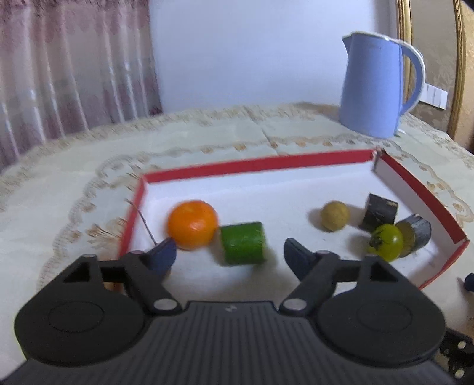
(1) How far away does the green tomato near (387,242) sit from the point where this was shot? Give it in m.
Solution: 0.142 meters
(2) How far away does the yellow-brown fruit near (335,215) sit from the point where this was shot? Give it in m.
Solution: 0.183 meters
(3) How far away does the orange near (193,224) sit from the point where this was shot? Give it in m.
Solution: 0.170 meters
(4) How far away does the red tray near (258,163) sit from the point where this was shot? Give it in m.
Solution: 0.247 meters
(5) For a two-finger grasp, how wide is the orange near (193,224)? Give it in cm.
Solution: 4.5 centimeters
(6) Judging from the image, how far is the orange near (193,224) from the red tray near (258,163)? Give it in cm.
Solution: 11.3 centimeters
